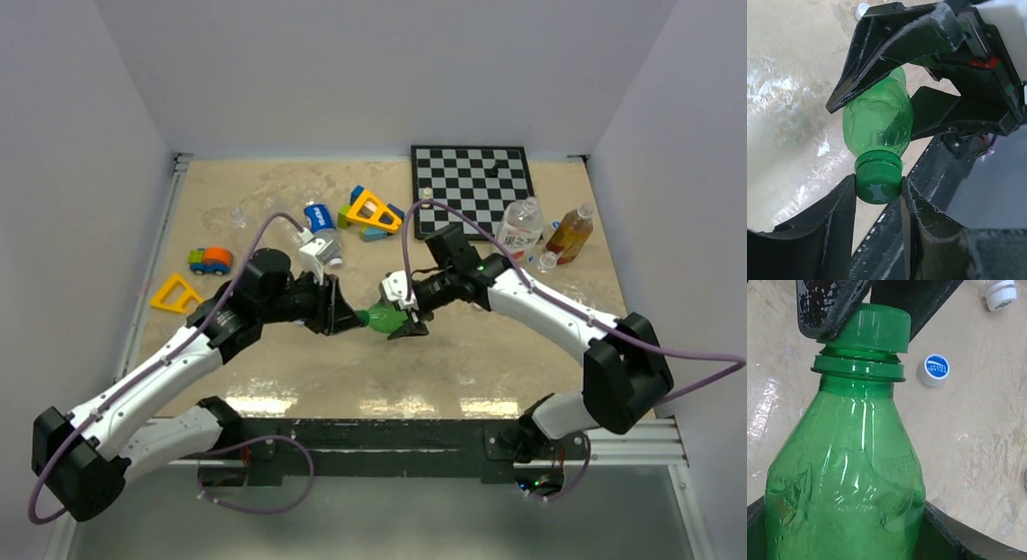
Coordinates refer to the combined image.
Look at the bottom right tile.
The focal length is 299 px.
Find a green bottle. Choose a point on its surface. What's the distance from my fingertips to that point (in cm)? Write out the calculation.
Where the fingertips would meet: at (842, 499), depth ≈ 14.9 cm
Green bottle: at (843, 490), depth ≈ 9.2 cm
Forward = object depth − fingertip depth = 9.2 − 14.9 = -5.7 cm
Right of the fingertips ≈ 0.1 cm
Down from the fingertips ≈ -1.0 cm
Total distance = √(forward² + right² + down²) = √((-5.7)² + 0.1² + (-1.0)²) = 5.8 cm
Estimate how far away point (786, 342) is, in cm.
30.3
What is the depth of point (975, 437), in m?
0.321
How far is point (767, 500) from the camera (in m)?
0.110
